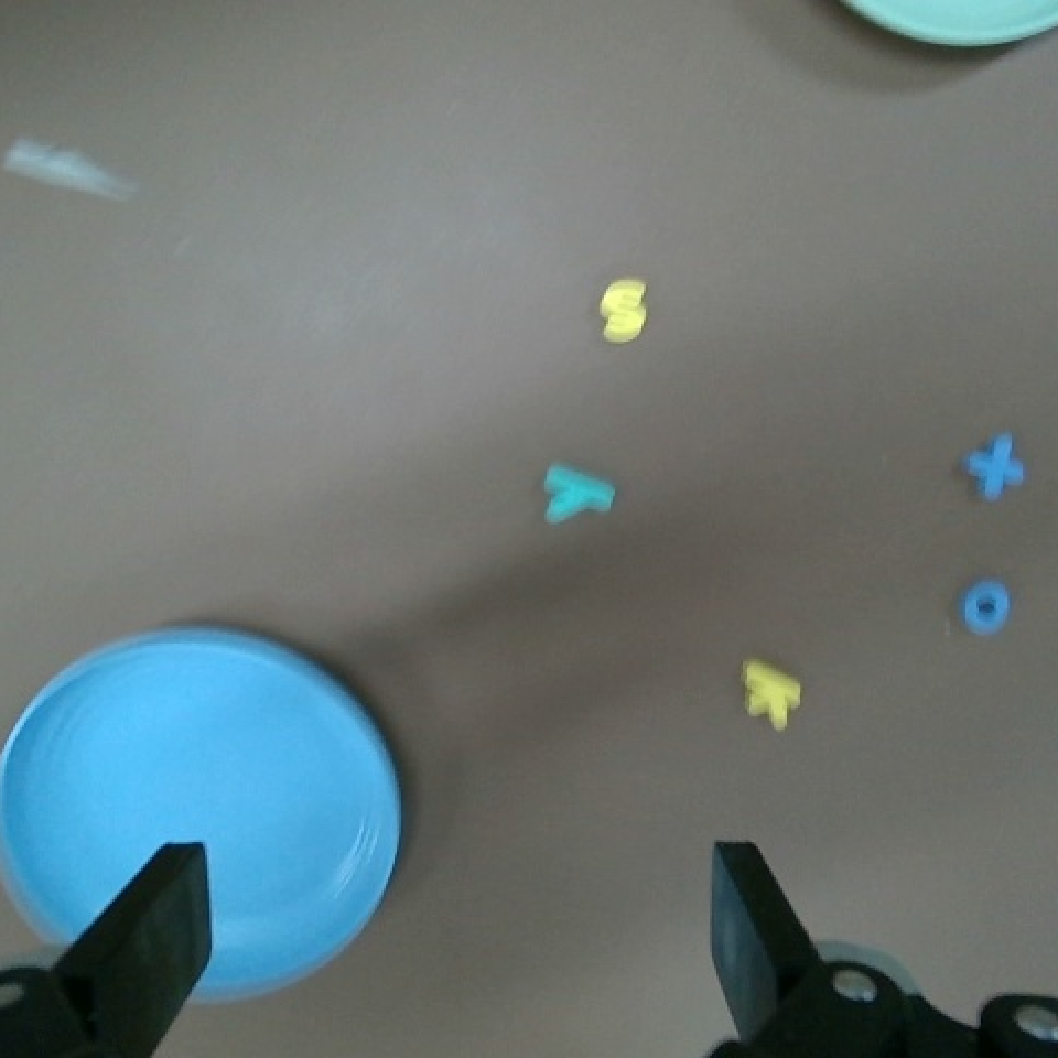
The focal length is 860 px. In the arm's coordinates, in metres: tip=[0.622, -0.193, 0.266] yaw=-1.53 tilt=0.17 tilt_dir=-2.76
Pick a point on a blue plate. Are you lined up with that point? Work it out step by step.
Blue plate: at (212, 737)
Going straight down, the gripper lands at: (464, 532)
Offset right in the picture ≈ -0.131 m
Offset up in the picture ≈ -0.101 m
Picture right, in the arm's axes = (cos(yaw), sin(yaw)) = (cos(-1.53), sin(-1.53)) = (0.041, -0.999)
Picture up, in the arm's axes = (-sin(yaw), cos(yaw)) = (0.999, 0.041)
Move = offset right × picture right + offset up × picture up = -0.131 × (0.041, -0.999) + (-0.101) × (0.999, 0.041) = (-0.106, 0.127) m
Target = tip + move = (0.622, -0.193) + (-0.106, 0.127) = (0.516, -0.066) m
Length of the move = √((-0.106)² + 0.127²) = 0.165 m
Lined up (within 0.02 m)? 0.165 ≥ 0.02, so no
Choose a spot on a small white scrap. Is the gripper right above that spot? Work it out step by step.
Small white scrap: at (31, 159)
Going straight down, the gripper lands at: (464, 532)
Offset right in the picture ≈ -0.189 m
Offset up in the picture ≈ 0.177 m
Picture right, in the arm's axes = (cos(yaw), sin(yaw)) = (cos(-1.53), sin(-1.53)) = (0.041, -0.999)
Picture up, in the arm's axes = (-sin(yaw), cos(yaw)) = (0.999, 0.041)
Move = offset right × picture right + offset up × picture up = -0.189 × (0.041, -0.999) + 0.177 × (0.999, 0.041) = (0.169, 0.196) m
Target = tip + move = (0.622, -0.193) + (0.169, 0.196) = (0.791, 0.003) m
Length of the move = √(0.169² + 0.196²) = 0.259 m
Lined up (within 0.02 m)? 0.259 ≥ 0.02, so no
